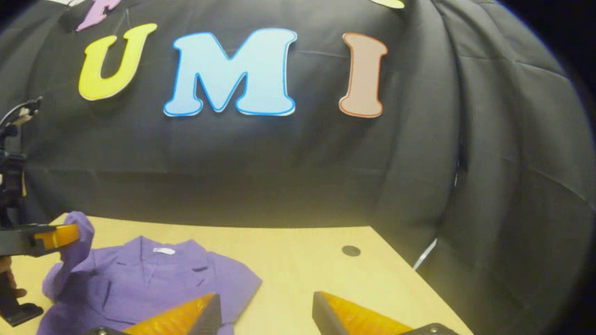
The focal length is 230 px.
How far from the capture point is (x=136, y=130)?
50.7 centimetres

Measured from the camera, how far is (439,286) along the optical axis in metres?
0.55

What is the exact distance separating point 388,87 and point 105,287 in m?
0.90

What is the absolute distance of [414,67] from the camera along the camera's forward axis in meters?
0.59

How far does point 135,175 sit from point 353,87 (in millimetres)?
686

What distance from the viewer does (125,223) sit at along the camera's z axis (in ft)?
1.67

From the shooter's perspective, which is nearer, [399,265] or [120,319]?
[120,319]

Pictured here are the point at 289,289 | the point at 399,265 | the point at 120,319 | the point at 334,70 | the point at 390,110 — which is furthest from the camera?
the point at 390,110

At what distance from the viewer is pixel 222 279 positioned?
0.34 metres

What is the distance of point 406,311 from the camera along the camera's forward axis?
30.9 cm

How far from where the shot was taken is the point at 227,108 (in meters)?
0.54

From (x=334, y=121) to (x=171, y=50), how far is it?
533 mm

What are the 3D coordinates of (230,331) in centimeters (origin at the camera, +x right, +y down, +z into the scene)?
(-9.2, 27.0, 22.9)

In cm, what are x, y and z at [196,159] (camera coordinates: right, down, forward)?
(-27.0, -2.9, 54.9)

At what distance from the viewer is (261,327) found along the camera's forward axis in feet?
0.86

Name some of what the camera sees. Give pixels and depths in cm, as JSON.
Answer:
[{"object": "tabletop", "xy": [309, 272], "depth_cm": 43.4}]

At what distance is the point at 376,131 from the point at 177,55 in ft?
2.08

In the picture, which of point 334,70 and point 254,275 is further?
point 334,70
